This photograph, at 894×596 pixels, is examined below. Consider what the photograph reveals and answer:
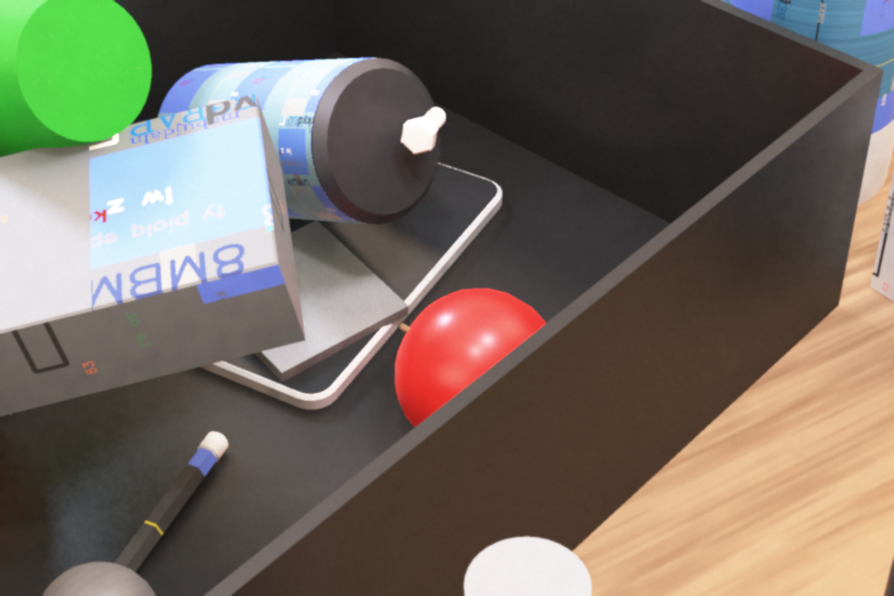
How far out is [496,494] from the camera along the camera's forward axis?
56.3 cm

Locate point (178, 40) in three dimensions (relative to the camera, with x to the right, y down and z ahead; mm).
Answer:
(-123, -117, 785)

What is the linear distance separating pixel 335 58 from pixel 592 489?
0.33 meters

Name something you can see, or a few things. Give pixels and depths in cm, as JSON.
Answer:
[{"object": "can", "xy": [330, 131], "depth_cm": 66.4}]

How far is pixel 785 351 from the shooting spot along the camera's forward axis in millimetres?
708

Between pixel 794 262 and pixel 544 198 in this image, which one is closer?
pixel 794 262

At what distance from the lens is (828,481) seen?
0.66 meters

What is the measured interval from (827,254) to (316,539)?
29.5 cm

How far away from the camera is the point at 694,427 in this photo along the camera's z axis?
0.67m

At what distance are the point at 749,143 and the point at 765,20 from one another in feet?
0.18

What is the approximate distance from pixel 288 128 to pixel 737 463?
21.8 cm

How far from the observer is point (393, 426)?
677mm

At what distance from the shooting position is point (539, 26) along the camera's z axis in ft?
2.50

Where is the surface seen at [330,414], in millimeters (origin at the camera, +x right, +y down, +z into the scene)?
(-46, 46, 682)

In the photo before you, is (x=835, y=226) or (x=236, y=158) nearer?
(x=236, y=158)

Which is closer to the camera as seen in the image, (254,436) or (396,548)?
(396,548)

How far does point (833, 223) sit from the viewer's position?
685 mm

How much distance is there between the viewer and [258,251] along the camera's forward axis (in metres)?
0.55
